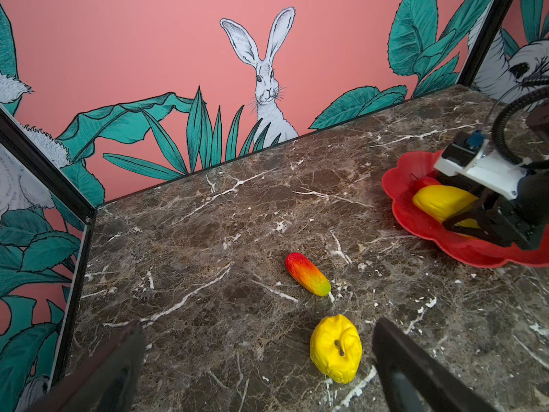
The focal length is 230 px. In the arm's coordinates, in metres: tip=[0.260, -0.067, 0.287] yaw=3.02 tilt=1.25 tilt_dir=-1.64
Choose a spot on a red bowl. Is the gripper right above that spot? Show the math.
Red bowl: at (475, 252)
Going straight down, the gripper lands at: (289, 408)
Offset right in the picture ≈ 0.304 m
Offset up in the picture ≈ 0.163 m
Picture right, in the arm's axes = (cos(yaw), sin(yaw)) = (cos(3.02), sin(3.02)) = (-0.993, 0.121)
Picture up, in the arm's axes = (-sin(yaw), cos(yaw)) = (-0.121, -0.993)
Move = offset right · picture right + offset up · picture up = 0.304 · (-0.993, 0.121) + 0.163 · (-0.121, -0.993) = (-0.322, -0.125) m
Goal = tip + move = (0.260, -0.067) + (-0.322, -0.125) = (-0.062, -0.192) m
Distance to move = √((-0.322)² + (-0.125)²) = 0.345 m
Lined up (within 0.02 m)? 0.345 ≥ 0.02, so no
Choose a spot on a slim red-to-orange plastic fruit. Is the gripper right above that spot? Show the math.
Slim red-to-orange plastic fruit: at (302, 269)
Going straight down, the gripper lands at: (289, 408)
Offset right in the picture ≈ 0.038 m
Offset up in the picture ≈ 0.154 m
Picture right, in the arm's axes = (cos(yaw), sin(yaw)) = (cos(3.02), sin(3.02)) = (-0.993, 0.121)
Picture up, in the arm's axes = (-sin(yaw), cos(yaw)) = (-0.121, -0.993)
Move = offset right · picture right + offset up · picture up = 0.038 · (-0.993, 0.121) + 0.154 · (-0.121, -0.993) = (-0.056, -0.148) m
Goal = tip + move = (0.260, -0.067) + (-0.056, -0.148) = (0.204, -0.215) m
Distance to move = √((-0.056)² + (-0.148)²) = 0.158 m
Lined up (within 0.02 m)? 0.158 ≥ 0.02, so no
